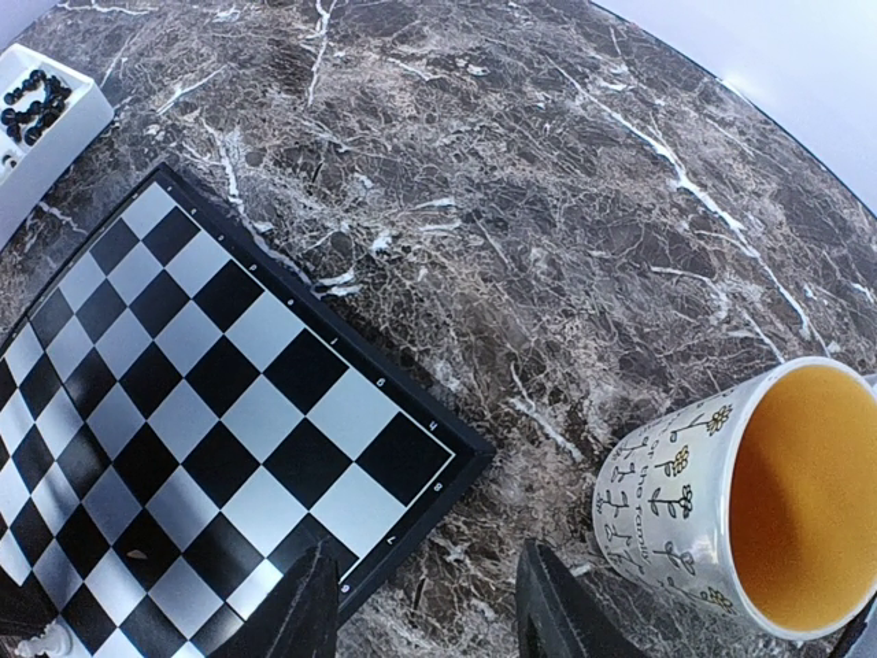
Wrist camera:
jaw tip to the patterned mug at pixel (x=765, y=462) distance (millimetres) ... 150
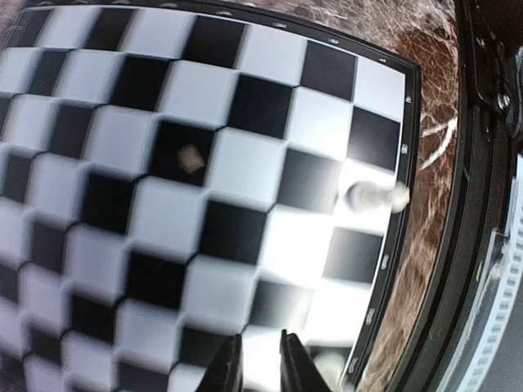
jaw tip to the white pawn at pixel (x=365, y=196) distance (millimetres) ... 82
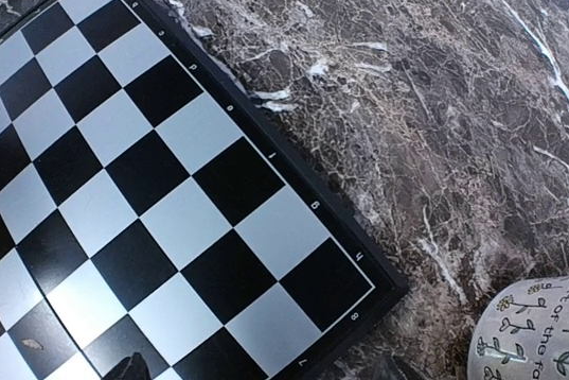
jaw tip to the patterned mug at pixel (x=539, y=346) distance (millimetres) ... 120
